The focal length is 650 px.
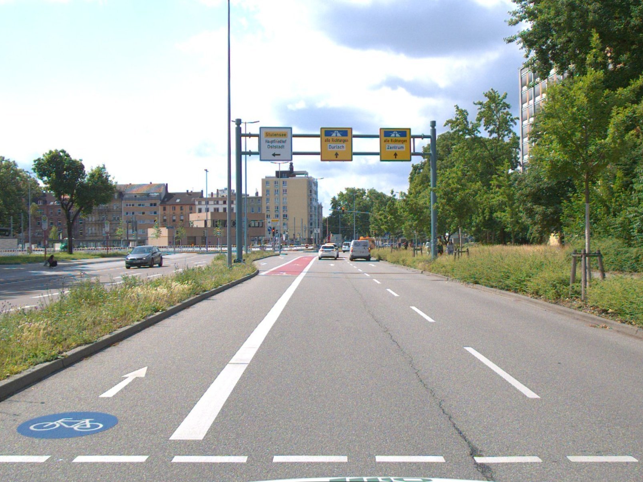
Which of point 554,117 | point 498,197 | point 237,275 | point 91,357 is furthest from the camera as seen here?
point 498,197

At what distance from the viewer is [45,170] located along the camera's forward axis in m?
70.1

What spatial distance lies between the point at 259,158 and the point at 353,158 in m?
5.03

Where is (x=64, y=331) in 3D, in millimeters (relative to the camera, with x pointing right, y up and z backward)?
(-3501, -1178, -8990)

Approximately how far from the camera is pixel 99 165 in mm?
73170

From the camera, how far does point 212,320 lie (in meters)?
12.1

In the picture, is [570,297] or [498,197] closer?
[570,297]

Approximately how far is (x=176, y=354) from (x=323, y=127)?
27958mm

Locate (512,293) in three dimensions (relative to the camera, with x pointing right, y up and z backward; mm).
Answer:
(5206, -1368, -17487)

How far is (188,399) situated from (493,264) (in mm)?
15610

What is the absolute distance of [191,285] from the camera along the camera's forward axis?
1584 cm

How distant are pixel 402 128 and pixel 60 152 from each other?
46683mm

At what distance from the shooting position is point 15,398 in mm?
6203

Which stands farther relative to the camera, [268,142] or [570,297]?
[268,142]

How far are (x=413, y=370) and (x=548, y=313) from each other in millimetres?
7119

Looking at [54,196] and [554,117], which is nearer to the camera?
[554,117]

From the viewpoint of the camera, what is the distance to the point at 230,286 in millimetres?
20620

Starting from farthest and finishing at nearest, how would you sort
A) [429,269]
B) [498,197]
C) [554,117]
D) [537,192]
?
[498,197] > [537,192] > [429,269] > [554,117]

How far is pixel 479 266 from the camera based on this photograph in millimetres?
21501

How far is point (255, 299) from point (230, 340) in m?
6.95

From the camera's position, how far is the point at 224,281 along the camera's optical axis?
20.7 meters

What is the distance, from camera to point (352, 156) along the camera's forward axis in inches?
1394

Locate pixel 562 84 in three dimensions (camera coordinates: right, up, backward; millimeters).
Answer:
(5550, 3441, -14742)
